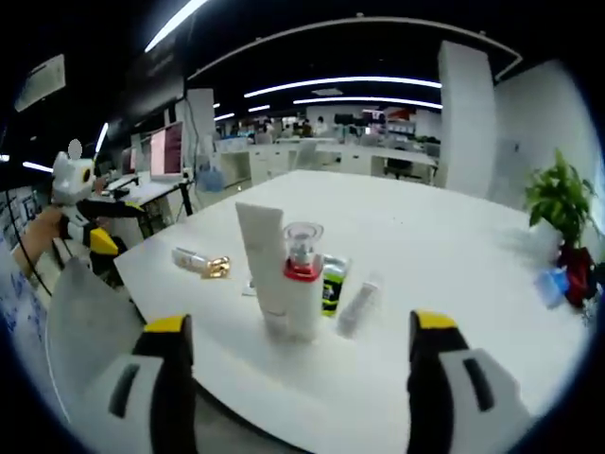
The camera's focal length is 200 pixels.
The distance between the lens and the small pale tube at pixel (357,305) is 26.2 centimeters.
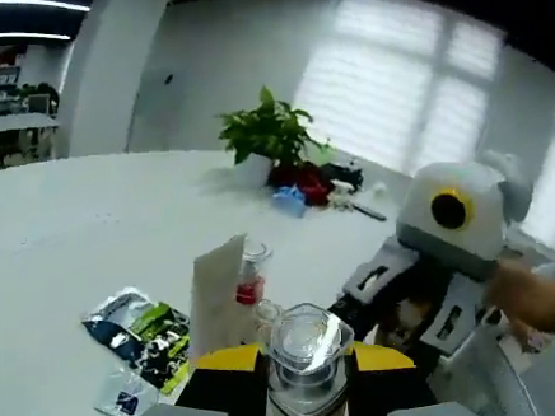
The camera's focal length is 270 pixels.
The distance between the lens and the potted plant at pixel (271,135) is 93.1 centimeters.
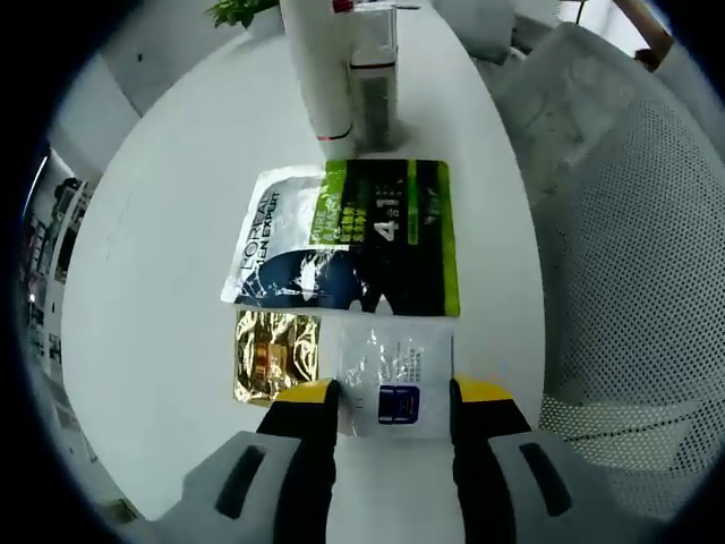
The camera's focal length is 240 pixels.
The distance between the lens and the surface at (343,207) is 16.1 centimeters.
